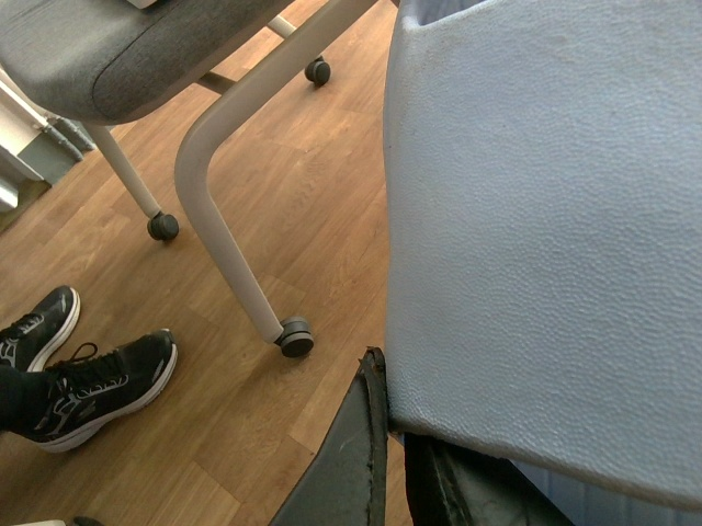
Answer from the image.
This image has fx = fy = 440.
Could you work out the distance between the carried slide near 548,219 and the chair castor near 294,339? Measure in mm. around 609mm
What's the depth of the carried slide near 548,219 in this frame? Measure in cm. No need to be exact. around 6cm
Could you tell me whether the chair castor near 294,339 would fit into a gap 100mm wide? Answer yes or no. yes
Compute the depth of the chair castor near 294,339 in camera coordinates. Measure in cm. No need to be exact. around 65cm
